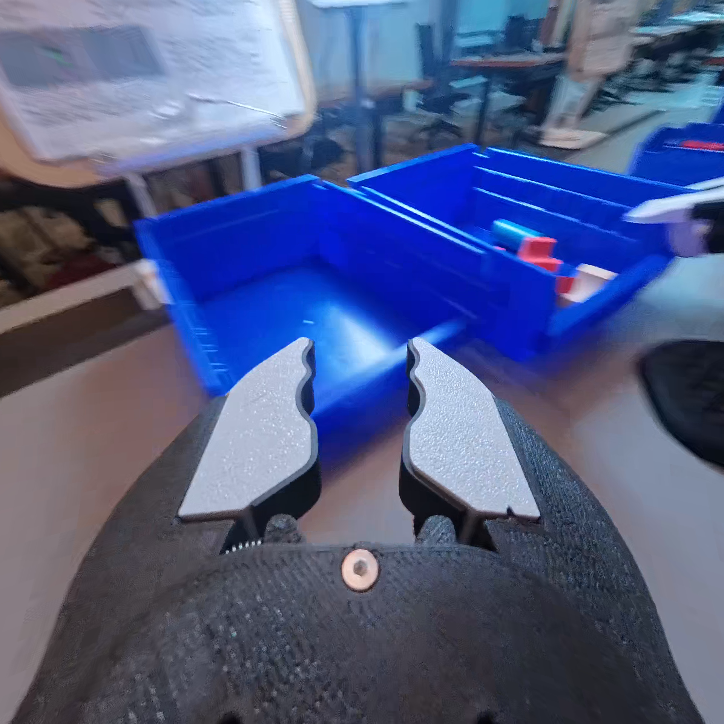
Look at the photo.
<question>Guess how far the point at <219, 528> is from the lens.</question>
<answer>approx. 60 mm</answer>
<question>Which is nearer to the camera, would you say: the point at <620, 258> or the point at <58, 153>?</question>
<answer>the point at <58, 153></answer>
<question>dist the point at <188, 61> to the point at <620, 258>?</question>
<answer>approx. 503 mm</answer>
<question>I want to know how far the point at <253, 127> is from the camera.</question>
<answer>approx. 354 mm</answer>
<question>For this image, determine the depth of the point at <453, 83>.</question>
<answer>approx. 3549 mm</answer>
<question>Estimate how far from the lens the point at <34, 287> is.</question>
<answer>approx. 1454 mm</answer>
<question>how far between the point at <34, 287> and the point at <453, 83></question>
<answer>approx. 4443 mm</answer>
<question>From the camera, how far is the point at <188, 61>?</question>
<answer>approx. 311 mm</answer>
